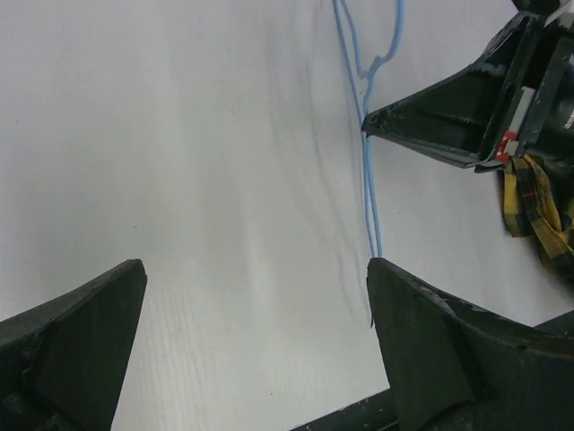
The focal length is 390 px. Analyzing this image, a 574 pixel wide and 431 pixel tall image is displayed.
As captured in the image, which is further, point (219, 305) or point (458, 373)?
point (219, 305)

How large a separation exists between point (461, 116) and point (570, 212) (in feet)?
1.34

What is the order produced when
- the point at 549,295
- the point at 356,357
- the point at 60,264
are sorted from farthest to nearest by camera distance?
the point at 549,295 → the point at 356,357 → the point at 60,264

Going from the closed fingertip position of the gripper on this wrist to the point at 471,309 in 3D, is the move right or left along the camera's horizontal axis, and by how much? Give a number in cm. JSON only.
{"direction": "right", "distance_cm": 5.7}

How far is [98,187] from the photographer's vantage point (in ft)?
0.84

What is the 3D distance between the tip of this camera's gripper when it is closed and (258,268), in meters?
0.17

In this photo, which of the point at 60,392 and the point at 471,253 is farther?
the point at 471,253

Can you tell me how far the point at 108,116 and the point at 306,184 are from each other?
0.585 ft

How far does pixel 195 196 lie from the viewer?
29.7cm

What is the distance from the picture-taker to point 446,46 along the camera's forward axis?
0.54 meters

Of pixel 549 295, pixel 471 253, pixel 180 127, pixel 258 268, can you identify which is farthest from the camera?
pixel 549 295

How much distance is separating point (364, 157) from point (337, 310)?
0.526 feet

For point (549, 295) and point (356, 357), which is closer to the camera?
point (356, 357)

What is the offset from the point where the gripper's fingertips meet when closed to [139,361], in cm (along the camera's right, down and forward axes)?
(-8.8, 8.0, 10.8)

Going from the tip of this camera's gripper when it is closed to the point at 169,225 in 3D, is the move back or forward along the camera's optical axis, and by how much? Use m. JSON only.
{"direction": "forward", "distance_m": 0.134}

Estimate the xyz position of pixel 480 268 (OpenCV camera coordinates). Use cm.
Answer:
(24.4, 6.7, 50.8)

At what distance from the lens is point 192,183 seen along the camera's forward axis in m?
0.30

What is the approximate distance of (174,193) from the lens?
0.944ft

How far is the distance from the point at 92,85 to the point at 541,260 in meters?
0.64

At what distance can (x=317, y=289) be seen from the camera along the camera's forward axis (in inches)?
13.92

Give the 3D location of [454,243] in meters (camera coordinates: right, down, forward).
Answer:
(0.201, 0.034, 0.483)

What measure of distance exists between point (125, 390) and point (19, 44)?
23.8cm

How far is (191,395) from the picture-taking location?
0.27 metres

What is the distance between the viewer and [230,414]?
290 mm

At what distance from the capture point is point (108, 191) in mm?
260

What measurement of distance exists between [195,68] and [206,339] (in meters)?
0.22

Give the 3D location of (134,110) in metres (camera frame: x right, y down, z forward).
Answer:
(-0.113, -0.077, 0.278)
